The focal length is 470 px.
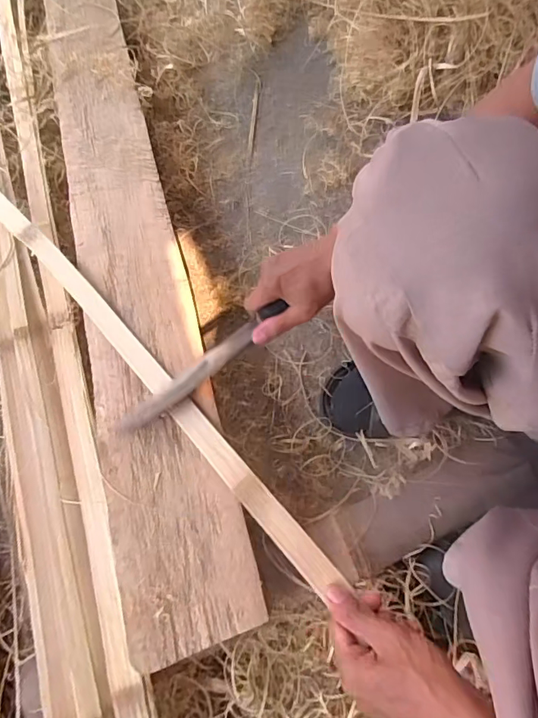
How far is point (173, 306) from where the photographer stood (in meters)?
0.561

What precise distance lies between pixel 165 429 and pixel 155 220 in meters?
0.279

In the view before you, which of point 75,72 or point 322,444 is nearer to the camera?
point 322,444

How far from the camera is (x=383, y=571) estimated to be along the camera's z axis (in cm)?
51.8

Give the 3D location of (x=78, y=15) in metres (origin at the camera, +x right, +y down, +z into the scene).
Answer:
(-0.325, -0.587, 0.748)

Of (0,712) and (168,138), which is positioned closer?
(0,712)

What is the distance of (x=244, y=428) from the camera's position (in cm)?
60.6

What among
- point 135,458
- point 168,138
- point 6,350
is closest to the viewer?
point 135,458

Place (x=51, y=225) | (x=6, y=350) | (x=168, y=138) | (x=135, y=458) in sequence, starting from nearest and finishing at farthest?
(x=135, y=458) → (x=6, y=350) → (x=51, y=225) → (x=168, y=138)

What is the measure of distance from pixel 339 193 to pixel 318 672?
0.609 m

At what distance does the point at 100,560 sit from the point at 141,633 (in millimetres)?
93

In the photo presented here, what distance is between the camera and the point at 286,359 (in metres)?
0.633

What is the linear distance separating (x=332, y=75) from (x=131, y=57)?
332 mm

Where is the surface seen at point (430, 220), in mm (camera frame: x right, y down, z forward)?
(63, -54, 173)

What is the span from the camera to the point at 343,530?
513 millimetres

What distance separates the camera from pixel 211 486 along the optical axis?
0.486 metres

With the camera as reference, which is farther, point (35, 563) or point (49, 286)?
point (49, 286)

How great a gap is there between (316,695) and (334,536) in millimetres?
140

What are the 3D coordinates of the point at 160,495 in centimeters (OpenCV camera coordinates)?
(-10.5, 13.0, 48.2)

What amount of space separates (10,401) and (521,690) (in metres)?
0.547

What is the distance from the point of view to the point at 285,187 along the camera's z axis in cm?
71.1

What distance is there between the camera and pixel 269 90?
0.786m

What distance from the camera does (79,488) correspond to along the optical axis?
53.4 cm
